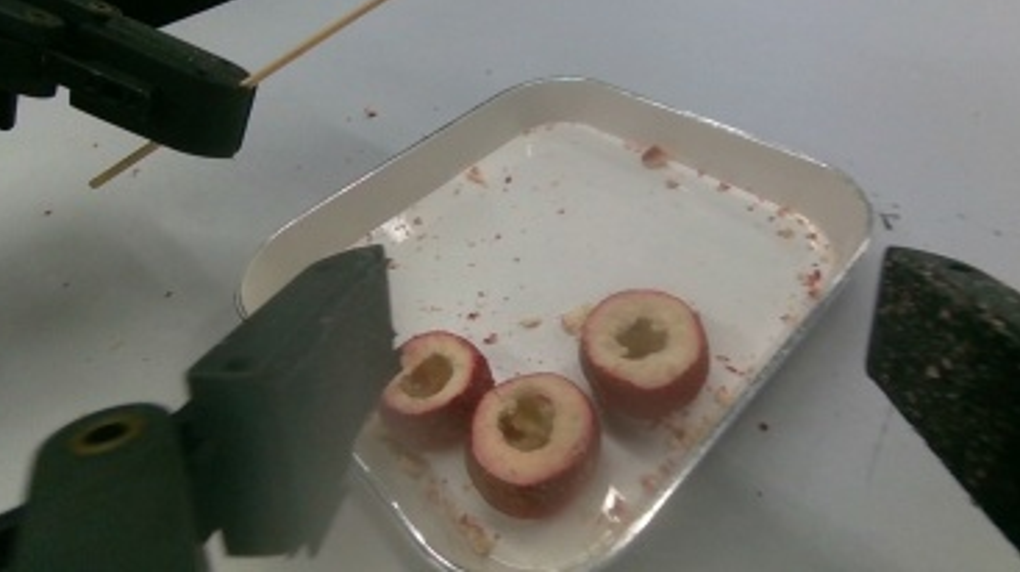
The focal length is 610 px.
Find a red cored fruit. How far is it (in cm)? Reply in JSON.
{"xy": [532, 456], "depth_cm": 12.6}
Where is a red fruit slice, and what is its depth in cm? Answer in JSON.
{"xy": [443, 384], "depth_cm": 15.1}
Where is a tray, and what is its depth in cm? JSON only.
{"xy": [529, 215], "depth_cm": 20.8}
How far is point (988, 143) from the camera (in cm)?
20.3
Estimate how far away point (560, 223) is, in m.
0.202
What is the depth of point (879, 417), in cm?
14.0
